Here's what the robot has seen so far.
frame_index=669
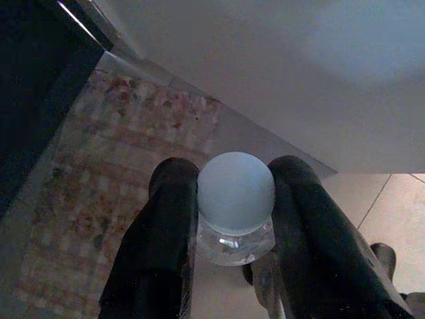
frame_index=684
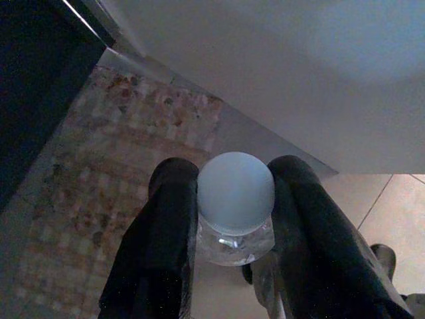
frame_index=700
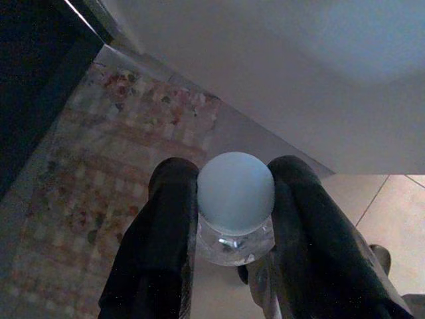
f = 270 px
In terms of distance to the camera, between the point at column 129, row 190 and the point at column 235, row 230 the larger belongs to the point at column 129, row 190.
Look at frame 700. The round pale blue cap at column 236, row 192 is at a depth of 8.5 centimetres.
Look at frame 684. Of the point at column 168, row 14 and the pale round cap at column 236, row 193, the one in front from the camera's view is the pale round cap at column 236, row 193.
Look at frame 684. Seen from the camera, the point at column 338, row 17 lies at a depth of 18.9 centimetres.
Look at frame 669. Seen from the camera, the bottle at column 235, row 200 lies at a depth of 8.4 centimetres.
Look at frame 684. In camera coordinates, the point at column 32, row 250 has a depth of 68.3 centimetres.
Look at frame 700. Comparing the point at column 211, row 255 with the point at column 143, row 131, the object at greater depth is the point at column 143, row 131.
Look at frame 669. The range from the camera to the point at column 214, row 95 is 65.3 centimetres.
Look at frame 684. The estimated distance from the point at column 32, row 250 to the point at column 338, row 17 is 81.3 centimetres.
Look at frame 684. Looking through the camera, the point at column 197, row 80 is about 62.4 centimetres away.
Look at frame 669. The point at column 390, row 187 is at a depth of 63.0 centimetres.
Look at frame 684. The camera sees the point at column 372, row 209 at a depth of 63.0 centimetres.
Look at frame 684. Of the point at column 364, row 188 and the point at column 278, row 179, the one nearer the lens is the point at column 278, row 179.
